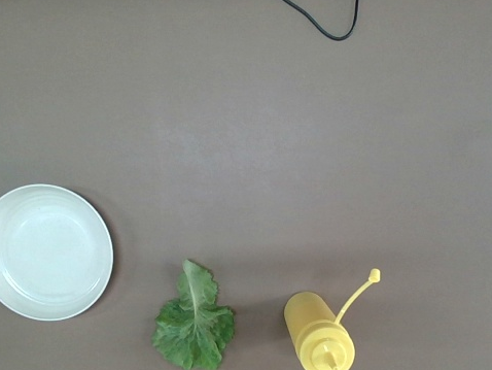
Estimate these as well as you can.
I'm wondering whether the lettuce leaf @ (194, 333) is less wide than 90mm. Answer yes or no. No
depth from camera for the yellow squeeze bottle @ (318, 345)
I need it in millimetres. I'd say 432mm.
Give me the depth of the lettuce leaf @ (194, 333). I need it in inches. I'd say 23.2in.
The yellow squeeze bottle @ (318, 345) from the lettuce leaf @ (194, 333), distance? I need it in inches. Roughly 8.7in.
